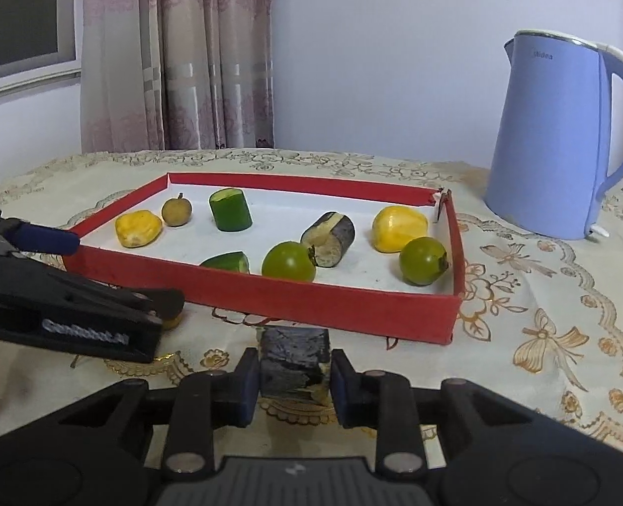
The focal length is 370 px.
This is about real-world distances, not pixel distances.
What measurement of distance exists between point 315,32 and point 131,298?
1268 mm

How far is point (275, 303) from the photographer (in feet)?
0.74

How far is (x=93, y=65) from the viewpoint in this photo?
79.8cm

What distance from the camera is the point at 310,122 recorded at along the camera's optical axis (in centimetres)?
130.2

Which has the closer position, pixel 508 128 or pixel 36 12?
pixel 508 128

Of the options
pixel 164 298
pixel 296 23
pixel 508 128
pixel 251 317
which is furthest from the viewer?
pixel 296 23

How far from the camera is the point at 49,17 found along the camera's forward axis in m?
0.73

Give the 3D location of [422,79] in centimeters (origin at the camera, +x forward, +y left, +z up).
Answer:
(101.8, -34.6, 53.3)

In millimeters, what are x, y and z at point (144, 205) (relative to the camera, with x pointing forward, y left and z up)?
(384, 186, 54)

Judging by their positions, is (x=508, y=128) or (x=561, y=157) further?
(x=508, y=128)

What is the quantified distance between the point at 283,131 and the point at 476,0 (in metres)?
0.86

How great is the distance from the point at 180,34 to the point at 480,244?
3.067 ft

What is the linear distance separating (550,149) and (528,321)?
0.22 m

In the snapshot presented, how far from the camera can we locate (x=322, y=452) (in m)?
0.15

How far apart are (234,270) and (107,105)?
892 mm

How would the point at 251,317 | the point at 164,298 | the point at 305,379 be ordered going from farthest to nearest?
the point at 251,317, the point at 164,298, the point at 305,379

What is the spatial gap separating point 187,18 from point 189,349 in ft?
3.19

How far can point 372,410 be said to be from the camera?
92 mm

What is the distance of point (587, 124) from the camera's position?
0.997 feet

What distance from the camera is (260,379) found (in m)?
0.12

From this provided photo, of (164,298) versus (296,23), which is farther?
(296,23)

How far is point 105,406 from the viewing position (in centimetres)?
7.2

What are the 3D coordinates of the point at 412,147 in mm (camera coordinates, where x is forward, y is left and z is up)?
(1133, -326, 341)
